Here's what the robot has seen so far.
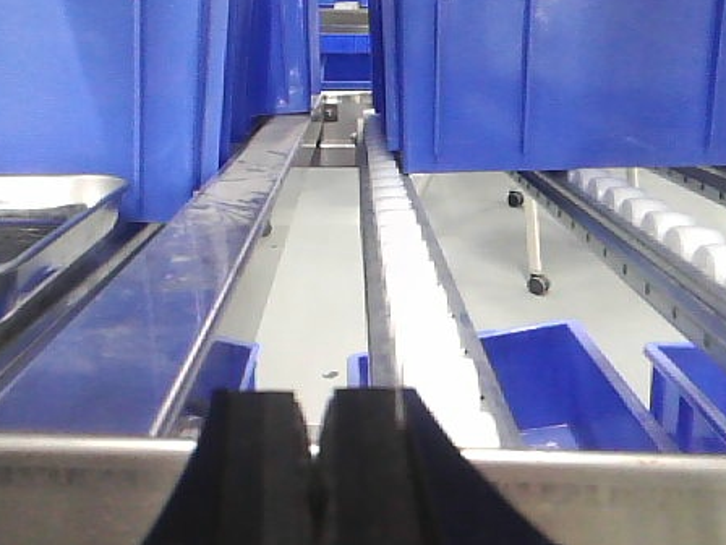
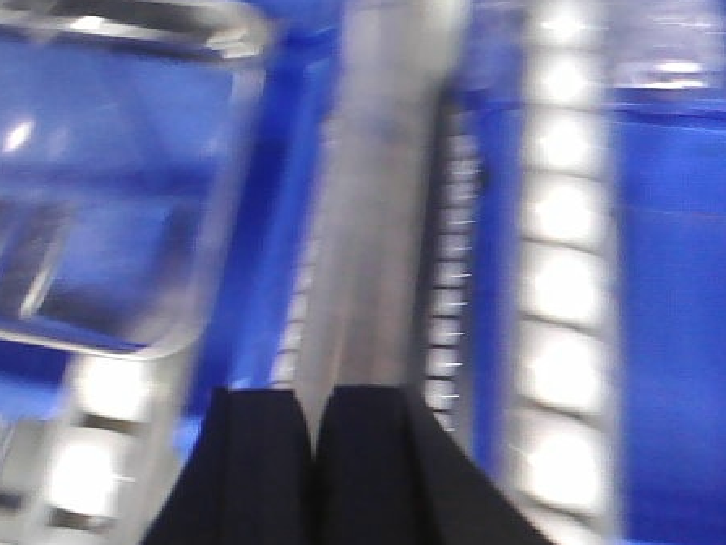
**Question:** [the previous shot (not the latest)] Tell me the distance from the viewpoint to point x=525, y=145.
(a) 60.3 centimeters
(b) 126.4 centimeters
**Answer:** a

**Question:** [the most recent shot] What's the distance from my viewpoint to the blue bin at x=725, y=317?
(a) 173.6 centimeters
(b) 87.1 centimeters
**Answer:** b

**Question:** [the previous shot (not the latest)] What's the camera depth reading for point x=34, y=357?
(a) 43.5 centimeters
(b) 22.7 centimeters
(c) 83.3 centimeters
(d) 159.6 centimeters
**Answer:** b

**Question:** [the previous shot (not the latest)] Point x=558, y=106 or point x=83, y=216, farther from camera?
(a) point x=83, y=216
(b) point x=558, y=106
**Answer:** b

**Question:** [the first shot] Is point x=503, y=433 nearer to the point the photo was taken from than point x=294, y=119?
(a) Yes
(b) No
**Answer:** a

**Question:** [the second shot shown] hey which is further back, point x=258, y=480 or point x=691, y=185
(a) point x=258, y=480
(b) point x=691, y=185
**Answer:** b

